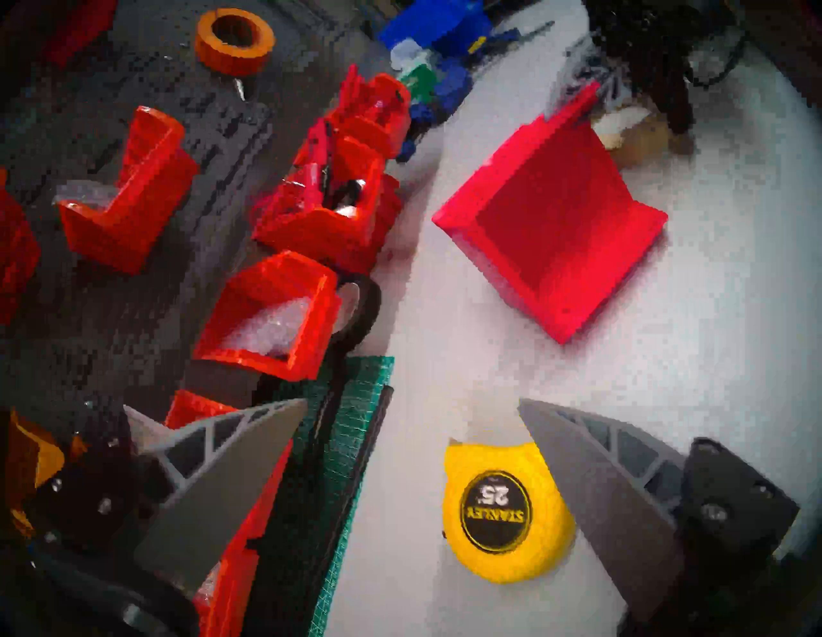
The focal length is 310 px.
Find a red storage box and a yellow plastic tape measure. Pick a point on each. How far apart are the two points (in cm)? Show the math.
Red storage box: pixel (549, 220), depth ~ 20.6 cm
Yellow plastic tape measure: pixel (506, 516), depth ~ 15.8 cm
Offset across the image ~ 18.0 cm
Depth offset = 20.6 - 15.8 = 4.8 cm
Total distance = sqrt(offset across the image**2 + depth offset**2) = sqrt(18.0**2 + 4.8**2) = 18.6 cm
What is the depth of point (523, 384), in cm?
23.5
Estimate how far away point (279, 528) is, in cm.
33.2
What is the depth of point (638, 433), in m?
0.070
